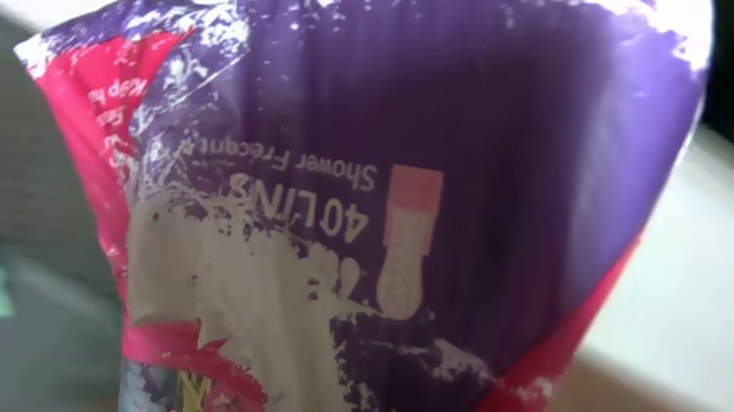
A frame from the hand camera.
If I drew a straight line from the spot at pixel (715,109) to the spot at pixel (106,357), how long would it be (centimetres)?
Around 70.5 centimeters

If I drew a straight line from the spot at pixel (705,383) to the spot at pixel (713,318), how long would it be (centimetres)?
Around 18.4 centimeters

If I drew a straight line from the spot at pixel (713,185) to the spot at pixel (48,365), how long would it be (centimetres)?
Around 68.5 centimeters

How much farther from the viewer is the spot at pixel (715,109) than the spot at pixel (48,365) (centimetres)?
Around 10.5 centimeters

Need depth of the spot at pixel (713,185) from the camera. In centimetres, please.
Around 47.9 centimeters

